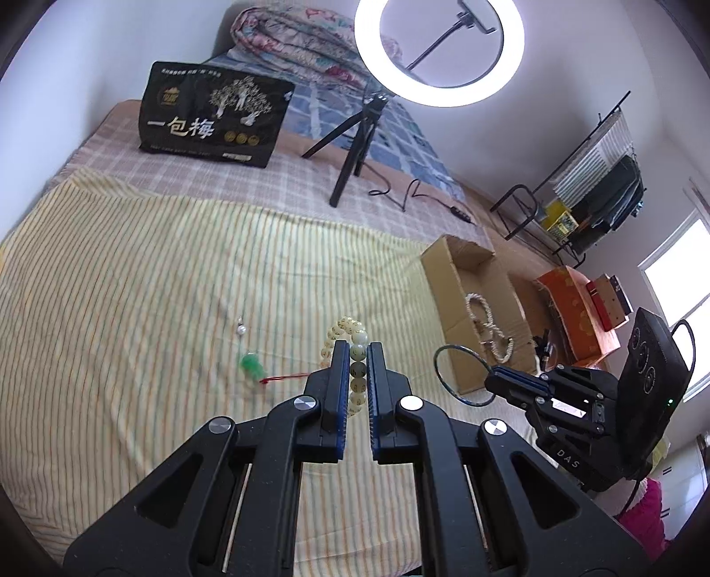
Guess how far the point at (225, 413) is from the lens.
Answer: About 0.205 meters
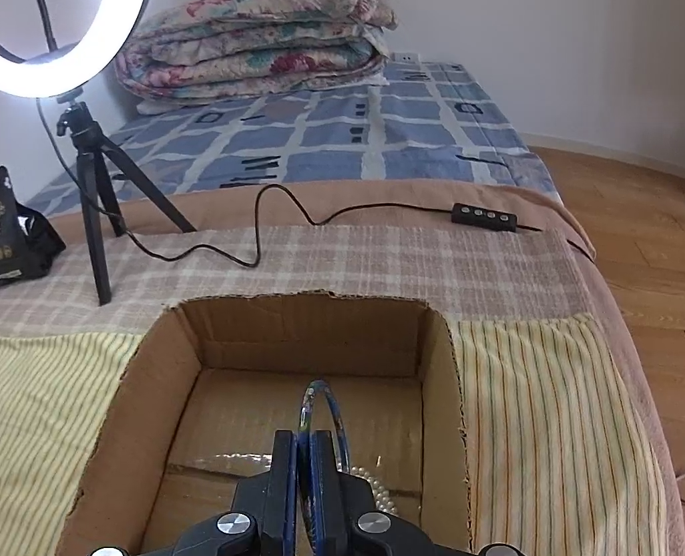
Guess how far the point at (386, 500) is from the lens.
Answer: About 0.187 meters
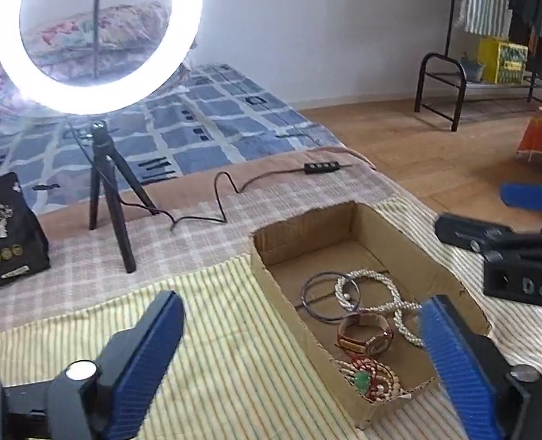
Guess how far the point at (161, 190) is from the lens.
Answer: About 0.646 meters
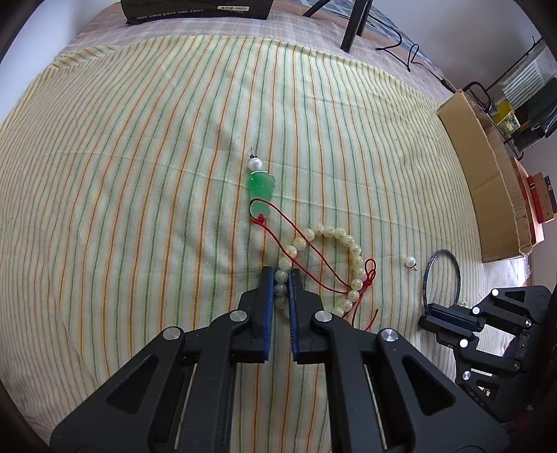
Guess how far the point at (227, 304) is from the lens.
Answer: About 0.106 meters
